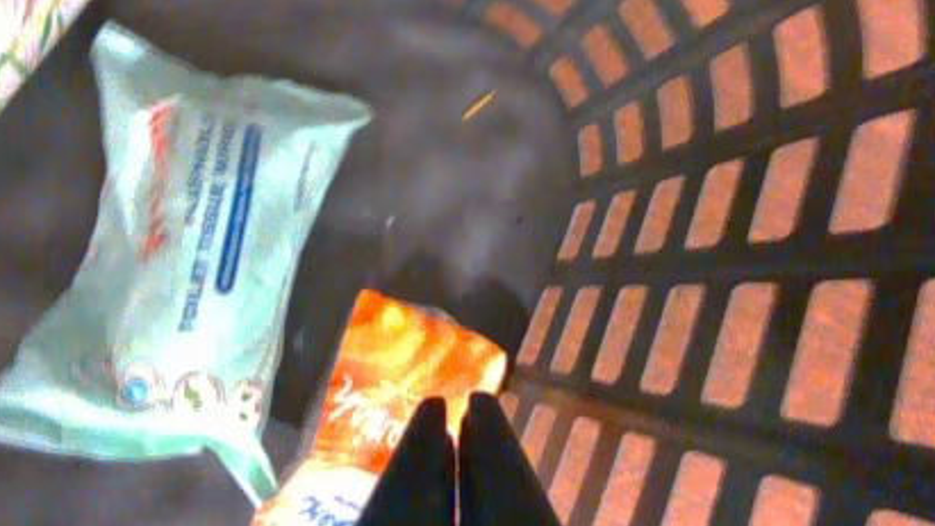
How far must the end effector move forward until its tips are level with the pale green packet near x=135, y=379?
7.7 centimeters
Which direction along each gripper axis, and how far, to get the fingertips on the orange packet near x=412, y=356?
left: 1.5 centimeters, then down: 7.6 centimeters, then forward: 10.5 centimeters
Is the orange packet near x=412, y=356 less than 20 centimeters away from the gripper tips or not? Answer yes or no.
yes
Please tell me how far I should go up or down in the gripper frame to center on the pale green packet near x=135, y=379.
down: 6.0 centimeters
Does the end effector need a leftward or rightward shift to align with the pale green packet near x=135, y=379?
left
